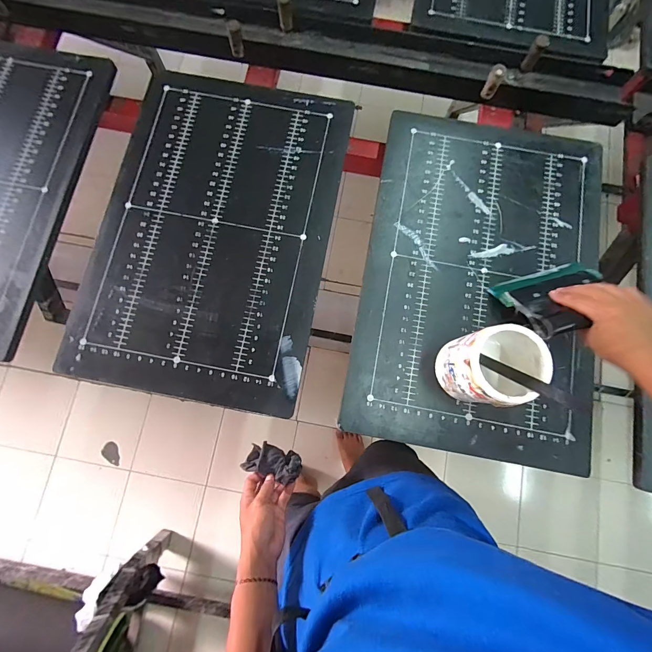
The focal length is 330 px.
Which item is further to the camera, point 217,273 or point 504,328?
point 217,273

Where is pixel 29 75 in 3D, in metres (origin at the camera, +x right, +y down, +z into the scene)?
(-0.581, -0.491, 0.650)

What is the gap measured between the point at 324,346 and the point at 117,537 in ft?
3.75

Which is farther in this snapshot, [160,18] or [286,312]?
[160,18]

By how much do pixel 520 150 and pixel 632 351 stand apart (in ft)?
1.39

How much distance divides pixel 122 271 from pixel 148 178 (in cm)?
18.1

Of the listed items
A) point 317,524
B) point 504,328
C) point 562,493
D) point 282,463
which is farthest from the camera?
point 562,493

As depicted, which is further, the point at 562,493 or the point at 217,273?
the point at 562,493

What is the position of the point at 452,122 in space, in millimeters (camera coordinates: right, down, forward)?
(246, -397, 646)

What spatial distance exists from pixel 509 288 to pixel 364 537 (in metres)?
0.45

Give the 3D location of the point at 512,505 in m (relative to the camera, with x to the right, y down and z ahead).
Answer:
(0.775, 0.747, 1.377)

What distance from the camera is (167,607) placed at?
1264 millimetres

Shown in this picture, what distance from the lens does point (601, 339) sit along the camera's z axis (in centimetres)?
45.5

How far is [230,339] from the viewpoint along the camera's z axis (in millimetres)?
551

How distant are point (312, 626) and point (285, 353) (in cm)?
33.9

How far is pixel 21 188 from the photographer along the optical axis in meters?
0.60

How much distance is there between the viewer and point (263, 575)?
0.45 meters

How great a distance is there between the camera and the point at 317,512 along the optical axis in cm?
52.9

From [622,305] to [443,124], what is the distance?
0.45 m

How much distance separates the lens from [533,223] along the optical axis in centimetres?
60.2

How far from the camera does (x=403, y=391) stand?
53.9cm

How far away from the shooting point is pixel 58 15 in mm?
682

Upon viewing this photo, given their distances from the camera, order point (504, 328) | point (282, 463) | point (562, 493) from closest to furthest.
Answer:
1. point (504, 328)
2. point (282, 463)
3. point (562, 493)
